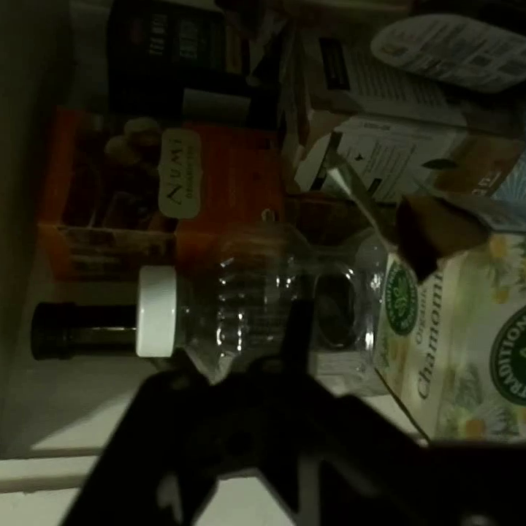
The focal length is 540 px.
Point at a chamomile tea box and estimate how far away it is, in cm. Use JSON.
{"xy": [520, 351], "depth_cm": 17.1}
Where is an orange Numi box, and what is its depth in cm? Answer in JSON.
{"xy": [228, 182], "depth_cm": 31.9}
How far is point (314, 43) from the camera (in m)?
0.298
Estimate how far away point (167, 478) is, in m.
0.086
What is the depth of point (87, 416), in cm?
29.5
